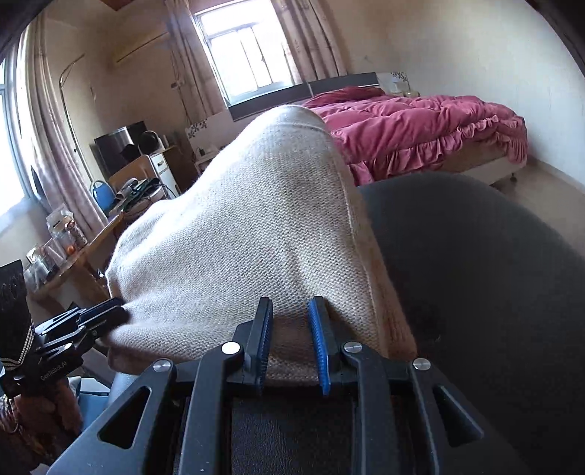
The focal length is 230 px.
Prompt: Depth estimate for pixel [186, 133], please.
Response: 222.2 cm.

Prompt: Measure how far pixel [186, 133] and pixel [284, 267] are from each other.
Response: 270.1 cm.

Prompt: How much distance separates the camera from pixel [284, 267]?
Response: 11.8 cm.

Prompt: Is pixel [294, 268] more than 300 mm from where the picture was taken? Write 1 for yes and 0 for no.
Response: 0

